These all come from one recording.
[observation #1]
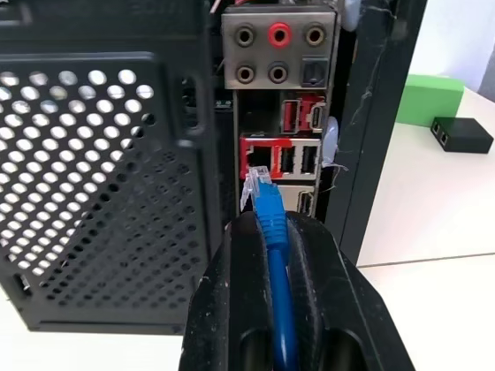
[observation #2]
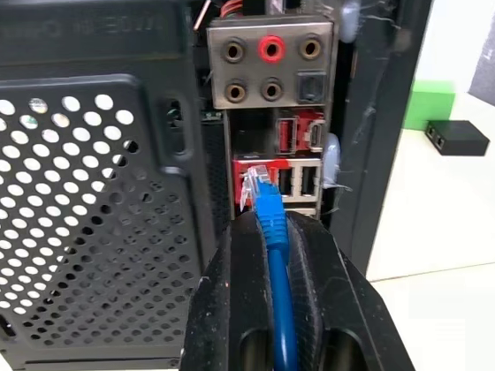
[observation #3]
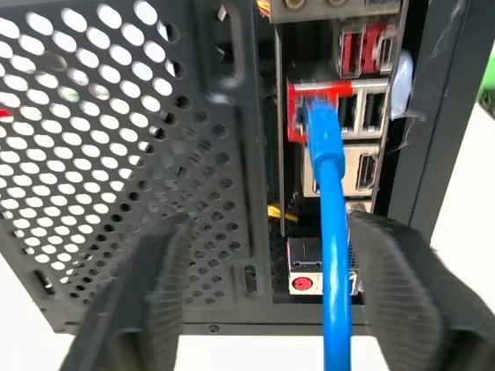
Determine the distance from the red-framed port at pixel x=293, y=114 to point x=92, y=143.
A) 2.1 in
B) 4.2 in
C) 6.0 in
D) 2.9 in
D

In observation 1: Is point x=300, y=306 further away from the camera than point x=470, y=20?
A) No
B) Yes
A

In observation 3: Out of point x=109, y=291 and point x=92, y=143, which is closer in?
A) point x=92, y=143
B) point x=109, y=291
B

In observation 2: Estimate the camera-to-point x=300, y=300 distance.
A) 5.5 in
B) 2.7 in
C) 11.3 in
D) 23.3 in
B

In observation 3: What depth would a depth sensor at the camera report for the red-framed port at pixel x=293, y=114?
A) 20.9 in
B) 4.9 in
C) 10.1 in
B

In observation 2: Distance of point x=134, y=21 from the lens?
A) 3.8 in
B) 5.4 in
A

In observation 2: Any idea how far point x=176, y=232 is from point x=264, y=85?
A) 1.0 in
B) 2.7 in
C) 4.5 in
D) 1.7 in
B

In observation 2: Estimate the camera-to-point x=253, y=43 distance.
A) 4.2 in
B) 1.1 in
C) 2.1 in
A

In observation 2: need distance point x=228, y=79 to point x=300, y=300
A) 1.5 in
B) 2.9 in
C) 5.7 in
B

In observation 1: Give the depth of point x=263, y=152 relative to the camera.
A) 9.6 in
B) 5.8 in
B

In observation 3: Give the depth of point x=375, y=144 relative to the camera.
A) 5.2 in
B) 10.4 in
A

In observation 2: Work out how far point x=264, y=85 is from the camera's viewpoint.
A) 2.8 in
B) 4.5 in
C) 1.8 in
B

